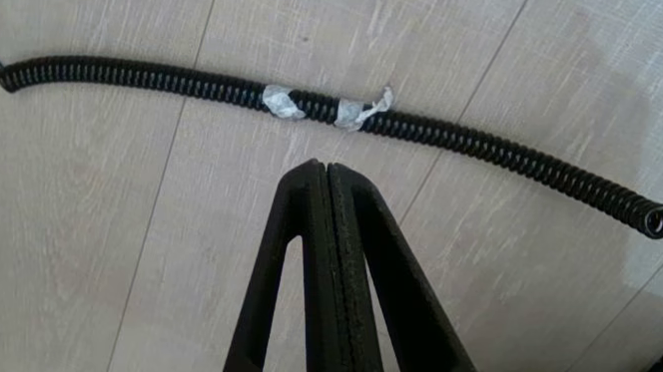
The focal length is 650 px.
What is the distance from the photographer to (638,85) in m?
0.471

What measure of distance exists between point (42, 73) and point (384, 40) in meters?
0.270

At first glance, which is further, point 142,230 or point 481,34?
point 142,230

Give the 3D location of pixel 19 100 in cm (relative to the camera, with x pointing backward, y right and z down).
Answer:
(-53.7, -27.0, -7.4)

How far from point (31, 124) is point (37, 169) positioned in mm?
45

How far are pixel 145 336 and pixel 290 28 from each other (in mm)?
363

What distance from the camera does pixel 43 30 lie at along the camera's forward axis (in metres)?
0.504

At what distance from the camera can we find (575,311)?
1.864ft

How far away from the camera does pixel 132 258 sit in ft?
1.987

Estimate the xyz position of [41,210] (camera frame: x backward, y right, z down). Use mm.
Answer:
(-593, -277, 23)

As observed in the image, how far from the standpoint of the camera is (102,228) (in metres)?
0.593

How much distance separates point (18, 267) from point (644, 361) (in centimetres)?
59.8

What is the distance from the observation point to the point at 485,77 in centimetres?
48.1

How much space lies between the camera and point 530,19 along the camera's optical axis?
0.458 m

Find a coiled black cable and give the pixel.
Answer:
(330, 109)

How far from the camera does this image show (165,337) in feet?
2.134
